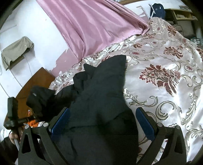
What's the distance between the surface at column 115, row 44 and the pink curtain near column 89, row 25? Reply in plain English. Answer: Best guess: 46.2 centimetres.
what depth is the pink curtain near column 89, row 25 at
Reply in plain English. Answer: I'd estimate 79.8 centimetres.
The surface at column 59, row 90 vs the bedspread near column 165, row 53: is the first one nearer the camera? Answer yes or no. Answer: no
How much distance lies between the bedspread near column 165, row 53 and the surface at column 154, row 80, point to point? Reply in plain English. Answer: Approximately 28.3 centimetres.
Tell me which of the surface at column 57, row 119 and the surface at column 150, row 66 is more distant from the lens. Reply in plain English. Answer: The surface at column 150, row 66 is further away.
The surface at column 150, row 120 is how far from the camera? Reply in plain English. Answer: It's about 7.1 centimetres away.
